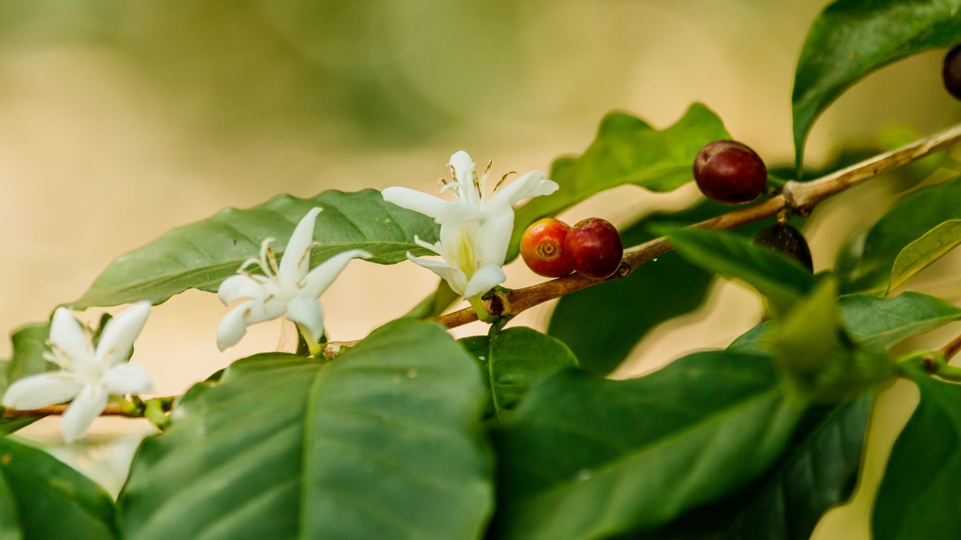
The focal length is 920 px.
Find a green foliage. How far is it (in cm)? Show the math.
Location: (246, 235)
Edges: (70, 305), (428, 218)
Size in pixels = √((428 - 70)² + (305 - 218)²) = 368 px
True size ≈ 7.7 cm
Depth = focal length × true size / size in pixels = 920 × 7.7 / 368 = 19.2 cm
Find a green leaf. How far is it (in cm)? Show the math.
Location: (324, 446)
Edges: (128, 483), (477, 420)
Size in pixels = √((477 - 128)² + (483 - 420)²) = 355 px
True size ≈ 4.9 cm
Depth = focal length × true size / size in pixels = 920 × 4.9 / 355 = 12.7 cm
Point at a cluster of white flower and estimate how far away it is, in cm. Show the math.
Location: (470, 224)
Edges: (449, 283), (489, 162)
Size in pixels = √((489 - 449)² + (283 - 162)²) = 127 px
True size ≈ 2.3 cm
Depth = focal length × true size / size in pixels = 920 × 2.3 / 127 = 16.7 cm
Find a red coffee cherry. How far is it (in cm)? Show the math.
Location: (730, 172)
Edges: (694, 159), (766, 184)
Size in pixels = √((766 - 694)² + (184 - 159)²) = 76 px
True size ≈ 1.6 cm
Depth = focal length × true size / size in pixels = 920 × 1.6 / 76 = 19.4 cm
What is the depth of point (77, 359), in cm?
15.1
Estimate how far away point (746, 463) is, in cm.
12.5
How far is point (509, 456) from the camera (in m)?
0.130
